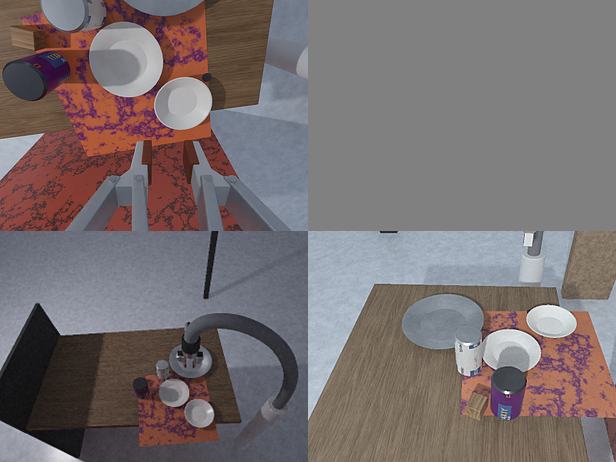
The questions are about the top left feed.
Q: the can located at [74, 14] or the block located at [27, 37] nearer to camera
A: The can.
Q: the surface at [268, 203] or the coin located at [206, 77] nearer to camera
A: The coin located at [206, 77].
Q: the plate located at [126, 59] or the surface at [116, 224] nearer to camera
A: The plate located at [126, 59].
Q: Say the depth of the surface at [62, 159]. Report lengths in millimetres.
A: 950 mm.
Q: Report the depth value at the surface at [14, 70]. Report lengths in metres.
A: 0.296 m.
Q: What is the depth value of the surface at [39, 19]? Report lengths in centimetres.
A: 35.7 cm.
